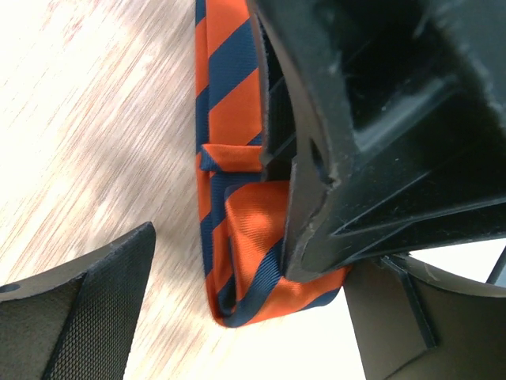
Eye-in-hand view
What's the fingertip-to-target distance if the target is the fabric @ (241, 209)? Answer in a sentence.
Distance from the claw tips to the fabric @ (241, 209) is estimated at 5 cm.
